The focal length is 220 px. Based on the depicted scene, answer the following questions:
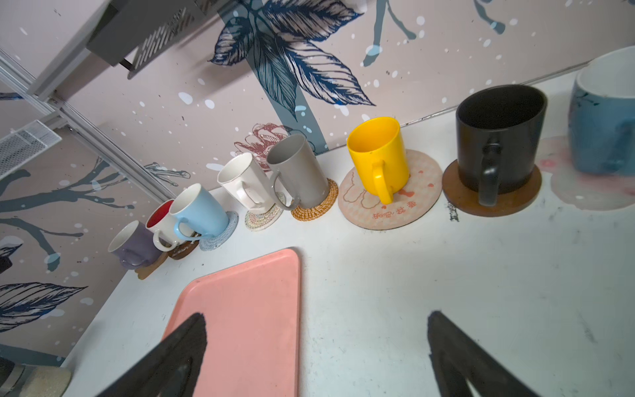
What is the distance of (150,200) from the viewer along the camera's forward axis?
0.785 m

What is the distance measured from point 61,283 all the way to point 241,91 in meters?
0.645

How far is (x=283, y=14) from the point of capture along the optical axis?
42.0cm

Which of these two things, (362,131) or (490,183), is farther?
(362,131)

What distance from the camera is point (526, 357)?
0.196 metres

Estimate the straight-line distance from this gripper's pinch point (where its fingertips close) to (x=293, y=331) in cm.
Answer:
24.1

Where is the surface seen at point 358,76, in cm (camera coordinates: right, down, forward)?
(8.8, -23.5, 47.2)

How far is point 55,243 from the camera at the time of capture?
56.8cm

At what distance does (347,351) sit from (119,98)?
2.517ft

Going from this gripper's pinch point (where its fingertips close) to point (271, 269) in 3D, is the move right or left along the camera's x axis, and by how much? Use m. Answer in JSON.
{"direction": "left", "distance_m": 0.077}

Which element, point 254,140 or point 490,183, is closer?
point 490,183

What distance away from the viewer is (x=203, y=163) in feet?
2.306

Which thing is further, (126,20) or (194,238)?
(194,238)

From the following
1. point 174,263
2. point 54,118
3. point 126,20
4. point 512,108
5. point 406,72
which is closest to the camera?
point 512,108

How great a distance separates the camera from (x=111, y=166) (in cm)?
70.2

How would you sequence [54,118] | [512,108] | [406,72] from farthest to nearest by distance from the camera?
[54,118]
[406,72]
[512,108]

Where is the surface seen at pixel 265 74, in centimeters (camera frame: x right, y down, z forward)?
(-11.5, -25.2, 50.0)

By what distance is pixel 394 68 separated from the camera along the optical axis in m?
0.452

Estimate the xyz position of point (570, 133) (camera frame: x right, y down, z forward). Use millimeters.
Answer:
(285, -65, 250)

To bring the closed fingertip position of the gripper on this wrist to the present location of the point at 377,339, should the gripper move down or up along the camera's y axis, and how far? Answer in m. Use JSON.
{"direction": "down", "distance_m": 0.104}

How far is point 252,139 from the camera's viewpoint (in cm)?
61.6

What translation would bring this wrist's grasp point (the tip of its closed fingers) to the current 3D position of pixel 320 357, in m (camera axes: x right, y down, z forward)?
(0.006, 0.133, 0.174)

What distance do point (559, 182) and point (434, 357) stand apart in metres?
0.317

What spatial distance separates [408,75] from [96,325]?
884mm

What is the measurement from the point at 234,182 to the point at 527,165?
42.6cm

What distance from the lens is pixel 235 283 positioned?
0.405m

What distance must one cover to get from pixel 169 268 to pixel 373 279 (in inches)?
19.73
